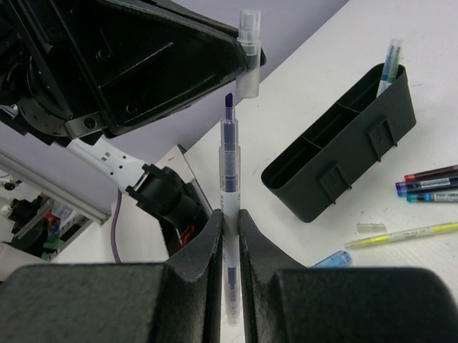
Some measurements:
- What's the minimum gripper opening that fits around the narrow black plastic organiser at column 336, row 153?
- I'd estimate 10.5 cm.
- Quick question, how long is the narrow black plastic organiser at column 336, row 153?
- Estimated 22.6 cm.
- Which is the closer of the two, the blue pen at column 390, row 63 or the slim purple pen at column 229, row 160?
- the slim purple pen
